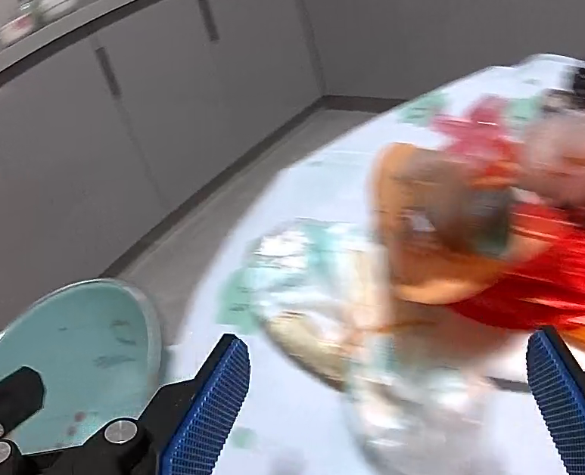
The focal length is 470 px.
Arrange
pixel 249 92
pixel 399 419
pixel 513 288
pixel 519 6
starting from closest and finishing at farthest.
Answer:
1. pixel 399 419
2. pixel 513 288
3. pixel 519 6
4. pixel 249 92

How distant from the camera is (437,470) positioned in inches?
5.97

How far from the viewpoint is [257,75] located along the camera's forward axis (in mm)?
1615

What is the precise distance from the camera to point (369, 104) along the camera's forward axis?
1783 millimetres

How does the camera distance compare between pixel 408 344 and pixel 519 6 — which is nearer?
pixel 408 344

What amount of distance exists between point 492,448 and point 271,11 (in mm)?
1679

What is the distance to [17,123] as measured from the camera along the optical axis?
1.04m

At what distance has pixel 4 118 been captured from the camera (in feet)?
3.29

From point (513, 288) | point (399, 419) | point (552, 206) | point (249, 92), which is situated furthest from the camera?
point (249, 92)

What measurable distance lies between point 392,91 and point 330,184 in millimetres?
1464

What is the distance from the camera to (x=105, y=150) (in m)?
1.26

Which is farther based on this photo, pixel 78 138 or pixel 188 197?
pixel 188 197

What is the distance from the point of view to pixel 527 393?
181 mm

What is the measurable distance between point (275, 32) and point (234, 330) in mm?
1581

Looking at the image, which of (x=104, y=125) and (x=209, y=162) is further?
(x=209, y=162)

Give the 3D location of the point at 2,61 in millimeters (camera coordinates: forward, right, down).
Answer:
(944, -748, -413)

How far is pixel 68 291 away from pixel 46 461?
13.13 inches

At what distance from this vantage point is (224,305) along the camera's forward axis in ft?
0.92

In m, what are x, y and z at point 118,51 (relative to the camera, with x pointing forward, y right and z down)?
(1.201, -0.518, -0.514)

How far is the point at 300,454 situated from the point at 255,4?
63.58 inches

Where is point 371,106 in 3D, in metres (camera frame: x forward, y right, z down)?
(1.783, 0.303, -0.521)

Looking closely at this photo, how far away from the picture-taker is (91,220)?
1.28 m

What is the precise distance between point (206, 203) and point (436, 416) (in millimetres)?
1509
